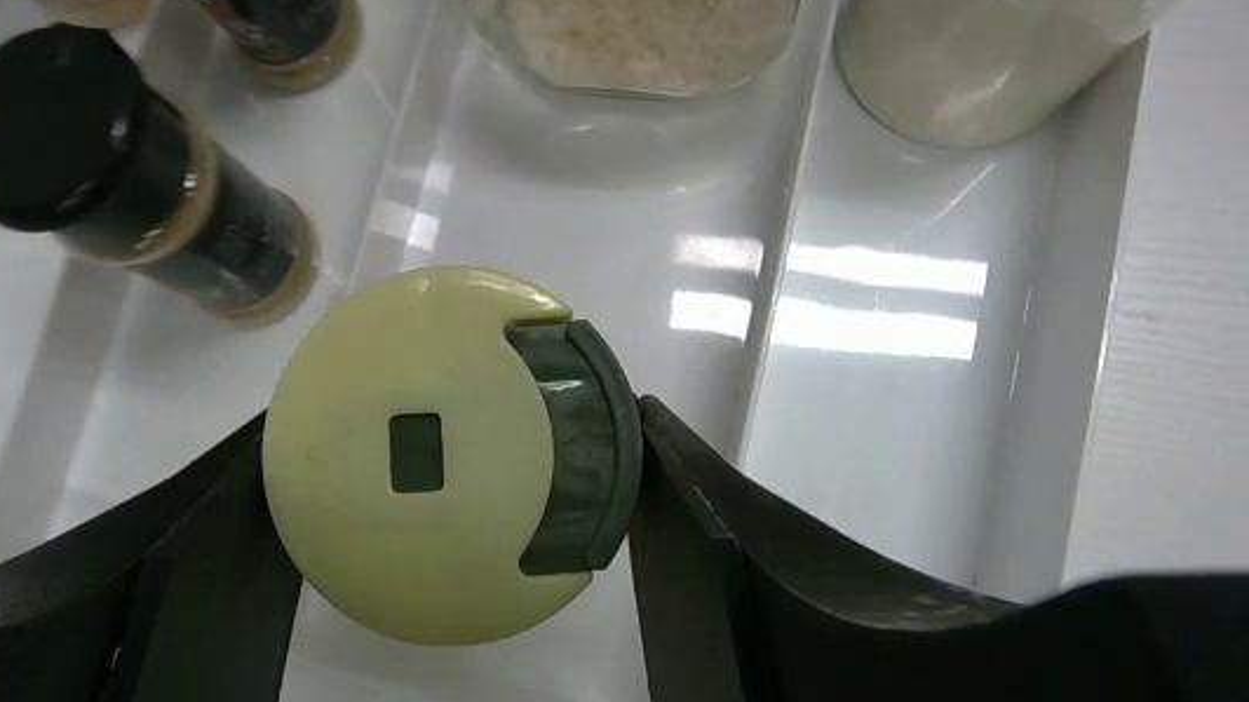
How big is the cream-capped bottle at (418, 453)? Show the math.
Actual size ≈ 4.5 cm
Endpoints: (264, 444), (639, 468)
Size in pixels = sqrt((639 - 264)^2 + (468 - 444)^2) = 376 px
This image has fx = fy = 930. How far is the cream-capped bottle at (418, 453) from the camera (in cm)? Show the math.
Depth = focal length * actual size / size in pixels = 930 * 4.5 / 376 = 11.1 cm
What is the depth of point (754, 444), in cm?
24.2
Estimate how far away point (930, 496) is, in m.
0.23
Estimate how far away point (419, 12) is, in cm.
28.3
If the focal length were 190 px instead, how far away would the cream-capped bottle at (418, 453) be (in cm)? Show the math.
Depth = focal length * actual size / size in pixels = 190 * 4.5 / 376 = 2.3 cm
